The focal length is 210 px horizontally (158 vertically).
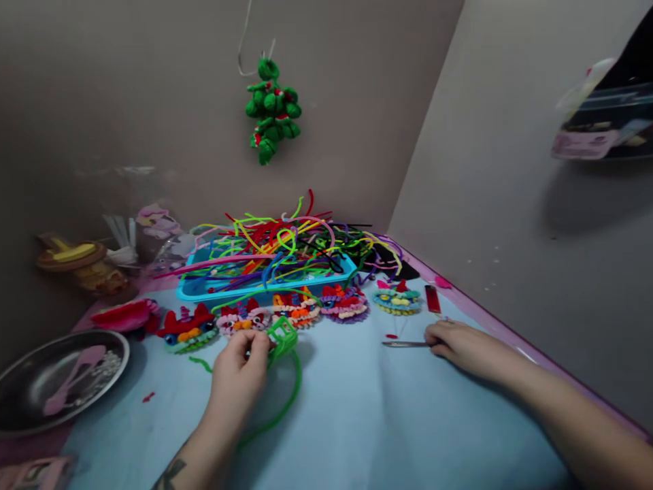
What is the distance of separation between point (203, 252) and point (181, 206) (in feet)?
0.495

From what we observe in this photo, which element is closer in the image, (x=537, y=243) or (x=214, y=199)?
(x=537, y=243)

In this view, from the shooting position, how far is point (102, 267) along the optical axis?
1.178 ft

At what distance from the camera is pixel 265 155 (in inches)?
14.61

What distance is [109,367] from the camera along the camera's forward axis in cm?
29.6

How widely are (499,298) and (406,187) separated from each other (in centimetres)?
37.6

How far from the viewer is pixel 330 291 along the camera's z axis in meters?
0.416

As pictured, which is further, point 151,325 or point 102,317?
point 151,325

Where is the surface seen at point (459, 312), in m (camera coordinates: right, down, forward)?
(0.258, 0.176, 0.458)

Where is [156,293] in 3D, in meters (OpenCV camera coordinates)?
(-0.377, 0.144, 0.431)

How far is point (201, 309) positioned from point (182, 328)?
4.9 centimetres

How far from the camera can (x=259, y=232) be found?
473 mm

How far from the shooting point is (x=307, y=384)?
1.010 ft

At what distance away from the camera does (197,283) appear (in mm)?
391

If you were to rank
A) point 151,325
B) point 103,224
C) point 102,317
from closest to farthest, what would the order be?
point 102,317, point 151,325, point 103,224

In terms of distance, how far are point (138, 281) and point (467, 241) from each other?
29.48 inches

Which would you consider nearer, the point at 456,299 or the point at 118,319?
the point at 118,319

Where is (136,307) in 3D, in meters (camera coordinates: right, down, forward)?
(-0.330, 0.145, 0.334)

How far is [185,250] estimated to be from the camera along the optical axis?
1.659ft

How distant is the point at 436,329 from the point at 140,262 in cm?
65.6

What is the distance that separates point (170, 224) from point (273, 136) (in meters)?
0.343

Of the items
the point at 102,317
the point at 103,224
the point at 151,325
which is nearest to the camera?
the point at 102,317

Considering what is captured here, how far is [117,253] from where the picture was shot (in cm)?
43.8
